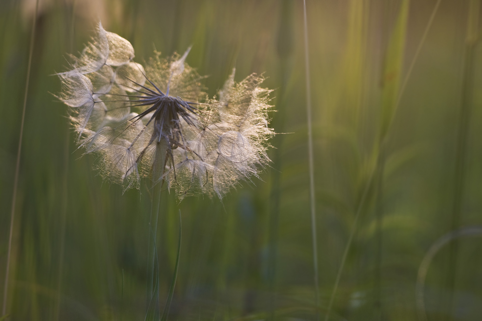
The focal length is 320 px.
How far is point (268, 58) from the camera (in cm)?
15.3
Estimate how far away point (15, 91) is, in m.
0.148
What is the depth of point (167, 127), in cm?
10.4
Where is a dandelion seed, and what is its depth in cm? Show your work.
Pixel: (165, 120)
Endpoints: (58, 73), (269, 159)
Apparent size = √((269 - 58)² + (159 - 73)²) = 228 px
True size ≈ 8.0 cm
Depth = focal length · true size / apparent size = 320 · 8.0 / 228 = 11.2 cm
